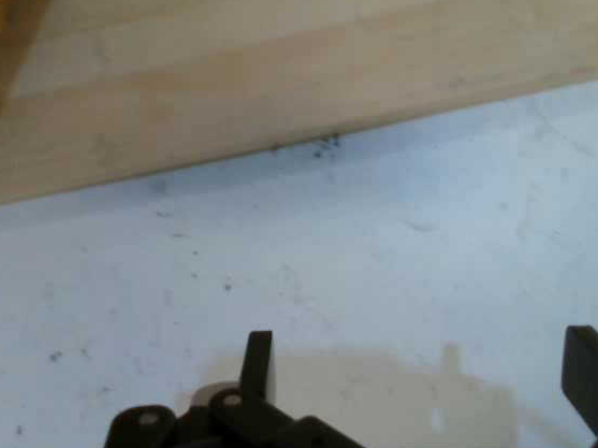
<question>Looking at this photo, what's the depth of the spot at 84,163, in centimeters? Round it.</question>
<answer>28</answer>
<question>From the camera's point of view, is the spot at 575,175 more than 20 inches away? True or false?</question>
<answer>False</answer>
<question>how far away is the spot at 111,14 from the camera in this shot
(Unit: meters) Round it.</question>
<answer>0.28</answer>
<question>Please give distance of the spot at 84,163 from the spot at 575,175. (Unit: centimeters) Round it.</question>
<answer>20</answer>
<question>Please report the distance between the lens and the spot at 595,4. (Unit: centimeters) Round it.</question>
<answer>26</answer>
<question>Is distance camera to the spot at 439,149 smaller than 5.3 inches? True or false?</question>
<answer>False</answer>
